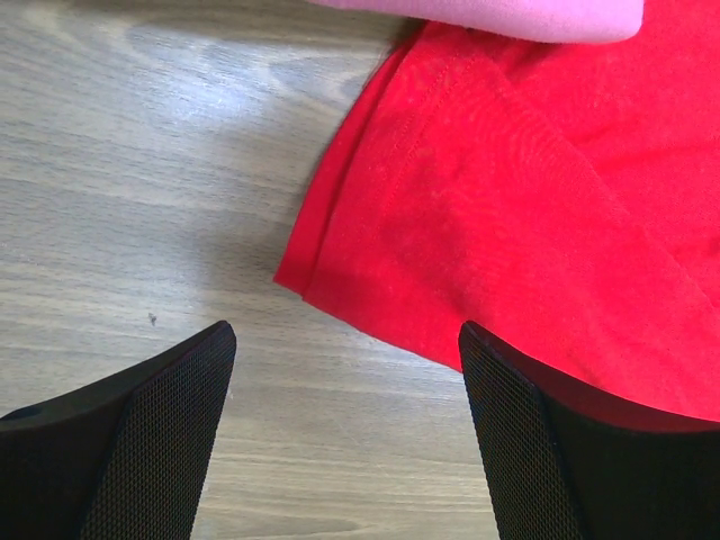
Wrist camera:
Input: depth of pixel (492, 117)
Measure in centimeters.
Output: around 18.3 cm
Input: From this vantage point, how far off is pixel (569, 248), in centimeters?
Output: around 20.8 cm
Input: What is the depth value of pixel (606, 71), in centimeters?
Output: around 18.7 cm
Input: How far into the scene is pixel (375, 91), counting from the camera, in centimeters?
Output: around 17.1 cm
